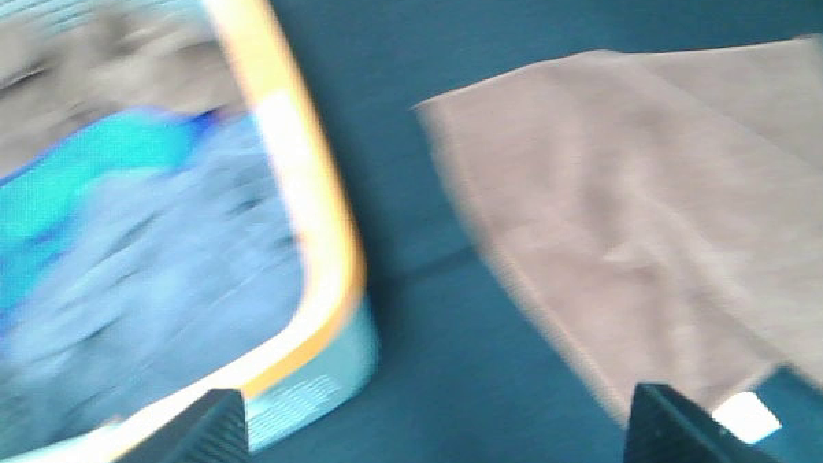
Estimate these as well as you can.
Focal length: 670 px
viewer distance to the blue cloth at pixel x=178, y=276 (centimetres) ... 43
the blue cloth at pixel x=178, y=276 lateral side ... left
